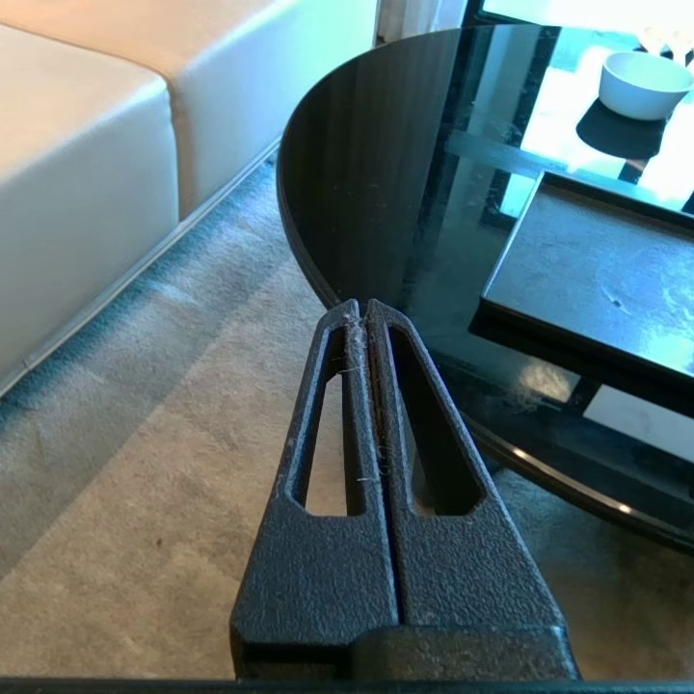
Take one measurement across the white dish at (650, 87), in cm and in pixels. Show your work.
Real size ~ 10.5 cm
Edges: (601, 78), (684, 94)
Apparent size = sqrt((684 - 601)**2 + (94 - 78)**2) = 85 px
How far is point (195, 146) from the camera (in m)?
1.057
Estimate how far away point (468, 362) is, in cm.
51.2
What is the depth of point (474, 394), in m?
0.489
